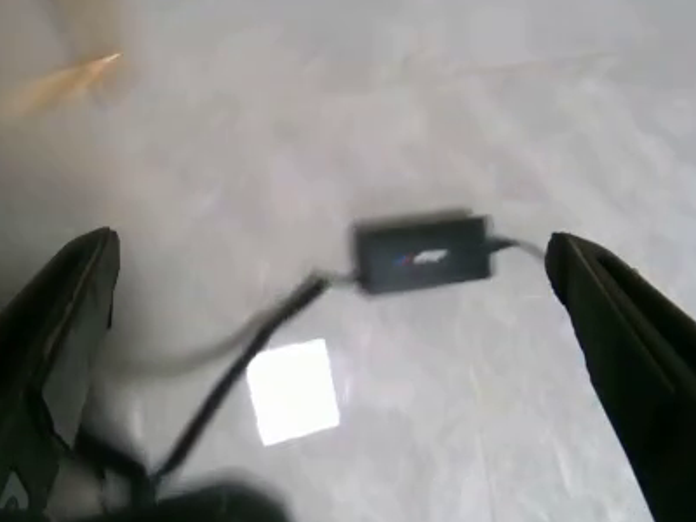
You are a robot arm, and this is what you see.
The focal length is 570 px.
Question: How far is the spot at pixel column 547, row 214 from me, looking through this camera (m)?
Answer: 0.957

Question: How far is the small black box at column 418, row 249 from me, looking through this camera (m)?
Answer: 0.869

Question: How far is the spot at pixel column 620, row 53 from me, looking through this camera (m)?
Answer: 1.001

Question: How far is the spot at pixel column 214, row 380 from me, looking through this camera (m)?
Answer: 0.815

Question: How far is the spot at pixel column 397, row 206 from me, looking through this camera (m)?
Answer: 0.889

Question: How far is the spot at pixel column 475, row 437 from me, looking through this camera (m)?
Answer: 0.942

